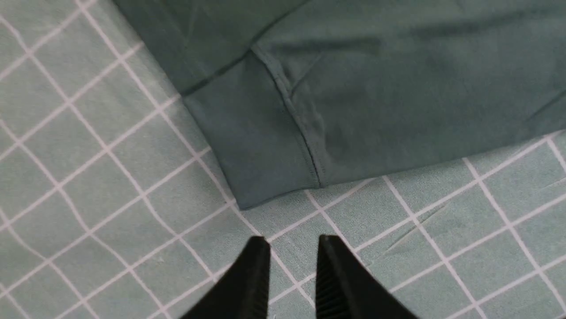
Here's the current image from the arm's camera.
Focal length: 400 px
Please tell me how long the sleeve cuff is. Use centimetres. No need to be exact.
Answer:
8 centimetres
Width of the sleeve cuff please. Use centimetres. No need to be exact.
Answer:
5 centimetres
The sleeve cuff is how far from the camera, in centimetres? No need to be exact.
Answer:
25 centimetres
